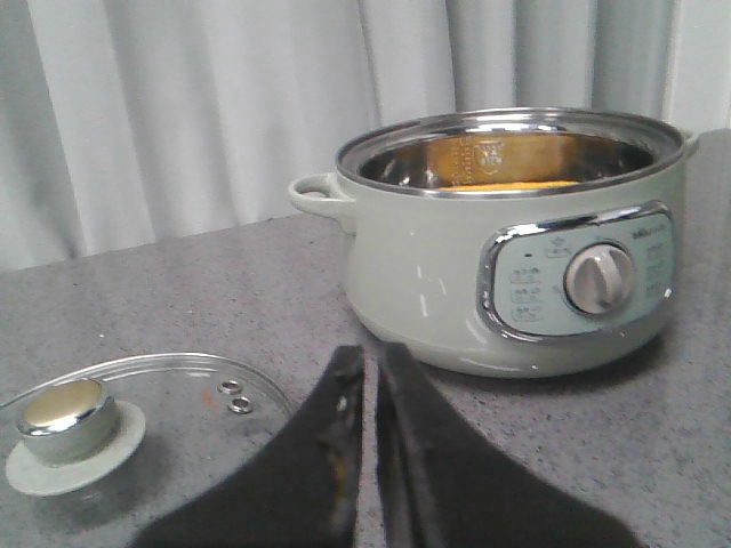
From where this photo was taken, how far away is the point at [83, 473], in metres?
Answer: Around 0.289 metres
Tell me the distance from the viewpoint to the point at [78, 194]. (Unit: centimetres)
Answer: Around 63.5 centimetres
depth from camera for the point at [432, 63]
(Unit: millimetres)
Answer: Around 694 millimetres
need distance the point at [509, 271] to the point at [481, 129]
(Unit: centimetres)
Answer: Around 22.6 centimetres
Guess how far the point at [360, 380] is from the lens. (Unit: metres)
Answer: Around 0.098 metres
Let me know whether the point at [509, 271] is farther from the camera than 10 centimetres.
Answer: Yes
